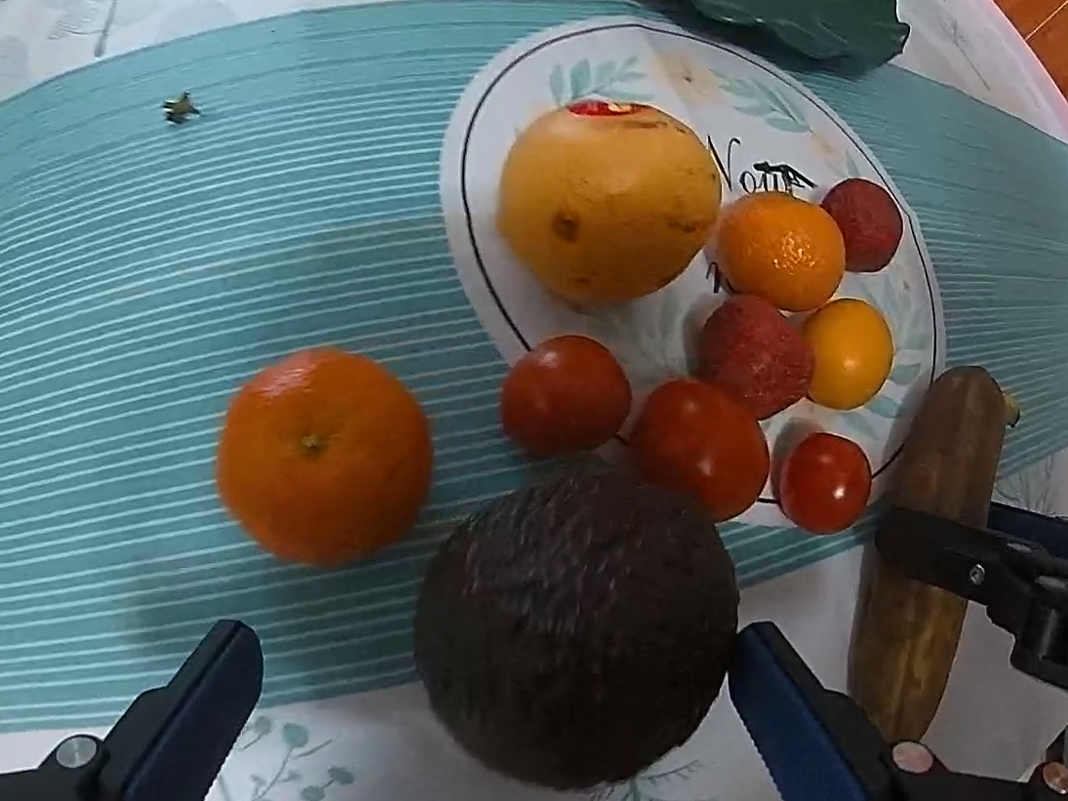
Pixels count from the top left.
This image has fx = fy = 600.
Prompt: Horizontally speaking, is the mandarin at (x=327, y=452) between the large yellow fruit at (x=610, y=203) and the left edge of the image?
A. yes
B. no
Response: A

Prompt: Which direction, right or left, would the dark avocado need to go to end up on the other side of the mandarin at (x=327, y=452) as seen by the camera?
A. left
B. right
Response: A

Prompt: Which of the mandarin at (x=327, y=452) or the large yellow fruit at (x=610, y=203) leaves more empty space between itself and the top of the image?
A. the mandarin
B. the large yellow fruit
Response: A

